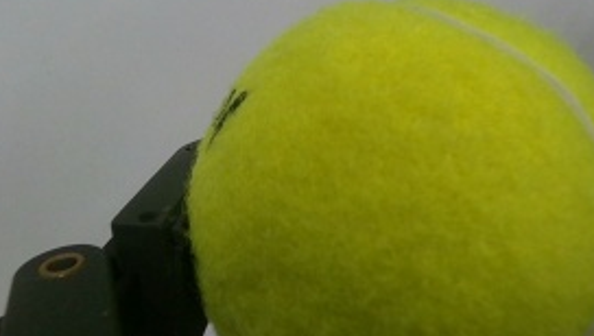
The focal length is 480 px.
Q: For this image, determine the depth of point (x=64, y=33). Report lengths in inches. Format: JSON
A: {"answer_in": 8.4}
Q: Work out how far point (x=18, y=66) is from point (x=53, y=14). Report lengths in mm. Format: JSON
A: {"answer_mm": 28}
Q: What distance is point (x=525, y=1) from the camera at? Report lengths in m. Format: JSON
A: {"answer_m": 0.277}
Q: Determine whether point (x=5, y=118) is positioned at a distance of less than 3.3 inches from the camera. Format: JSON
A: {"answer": false}
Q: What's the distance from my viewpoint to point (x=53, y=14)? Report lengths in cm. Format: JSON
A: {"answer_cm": 21.4}
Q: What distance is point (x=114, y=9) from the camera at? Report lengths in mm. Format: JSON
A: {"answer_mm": 221}
